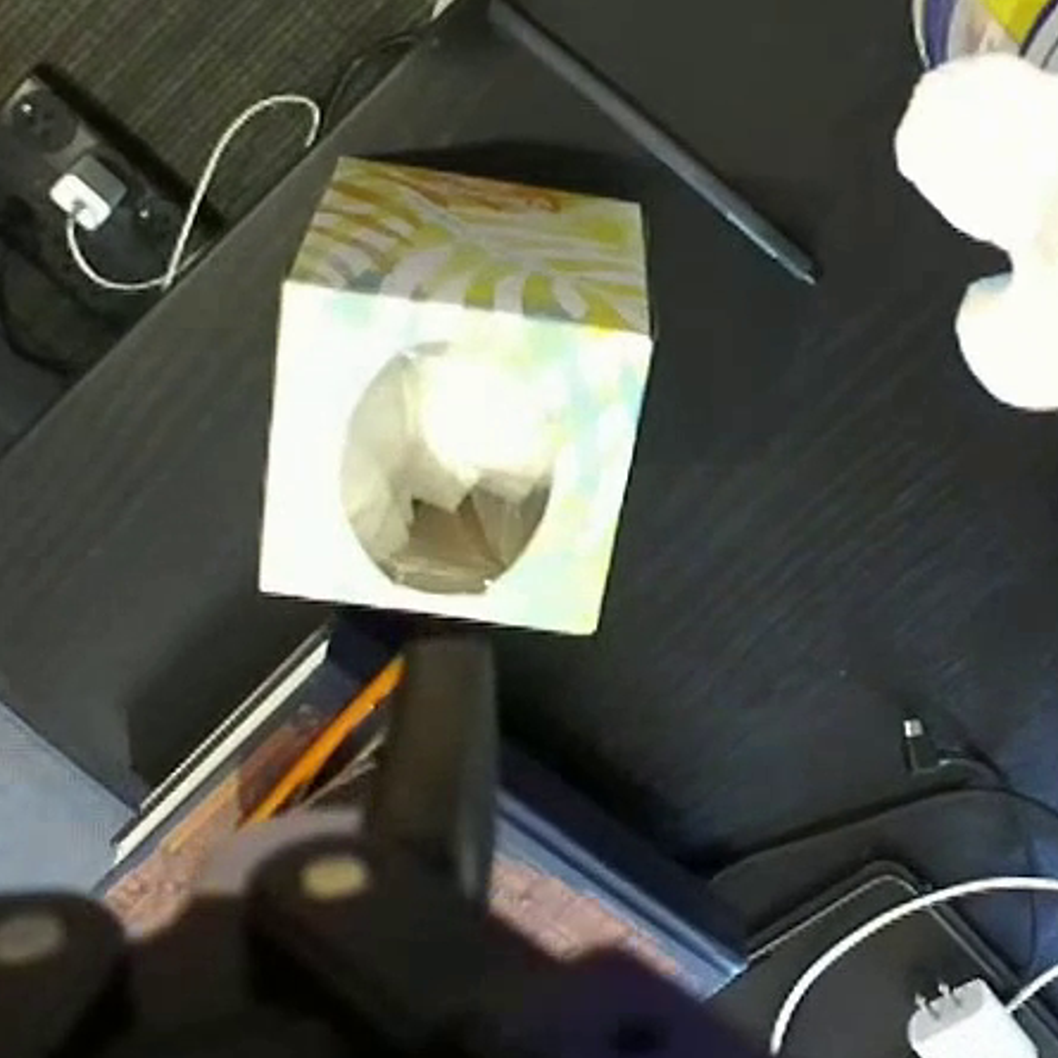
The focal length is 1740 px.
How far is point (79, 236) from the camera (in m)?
1.335
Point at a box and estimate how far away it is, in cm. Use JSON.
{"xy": [462, 303], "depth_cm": 53.2}
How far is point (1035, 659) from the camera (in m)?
0.756
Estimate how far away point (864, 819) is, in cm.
79.5
